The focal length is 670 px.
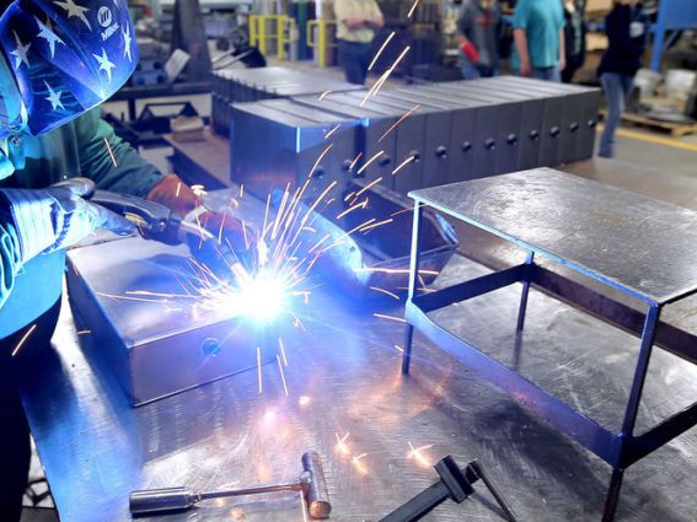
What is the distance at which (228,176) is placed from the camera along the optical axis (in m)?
3.01

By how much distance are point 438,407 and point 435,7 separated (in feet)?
36.6

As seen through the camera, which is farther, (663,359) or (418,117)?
(418,117)

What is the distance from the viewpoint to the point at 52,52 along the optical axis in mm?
1070

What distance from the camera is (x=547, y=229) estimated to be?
122cm

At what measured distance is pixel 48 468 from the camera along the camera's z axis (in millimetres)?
1170

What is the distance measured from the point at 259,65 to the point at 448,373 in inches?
128

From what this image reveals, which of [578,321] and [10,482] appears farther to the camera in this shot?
[578,321]

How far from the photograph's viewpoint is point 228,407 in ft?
4.37

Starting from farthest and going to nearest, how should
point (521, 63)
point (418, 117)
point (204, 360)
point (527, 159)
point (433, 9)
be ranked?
point (433, 9)
point (521, 63)
point (527, 159)
point (418, 117)
point (204, 360)

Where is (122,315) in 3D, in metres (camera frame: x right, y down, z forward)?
(-0.46, 0.11, 1.32)

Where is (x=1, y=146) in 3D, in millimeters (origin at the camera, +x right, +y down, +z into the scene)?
(-654, -215, 1223)

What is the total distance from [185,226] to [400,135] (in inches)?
37.4

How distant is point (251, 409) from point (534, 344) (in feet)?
2.38

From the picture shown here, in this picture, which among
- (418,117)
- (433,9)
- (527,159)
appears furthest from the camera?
(433,9)

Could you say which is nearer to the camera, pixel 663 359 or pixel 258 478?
pixel 258 478

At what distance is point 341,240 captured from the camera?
162 centimetres

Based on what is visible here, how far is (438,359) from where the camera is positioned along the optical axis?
1543mm

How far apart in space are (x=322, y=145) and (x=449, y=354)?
2.90 feet

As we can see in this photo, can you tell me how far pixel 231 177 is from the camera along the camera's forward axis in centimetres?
251

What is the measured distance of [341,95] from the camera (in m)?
2.53

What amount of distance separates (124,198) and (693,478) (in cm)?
127

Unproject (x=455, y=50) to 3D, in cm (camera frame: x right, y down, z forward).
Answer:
(143, -283, 906)
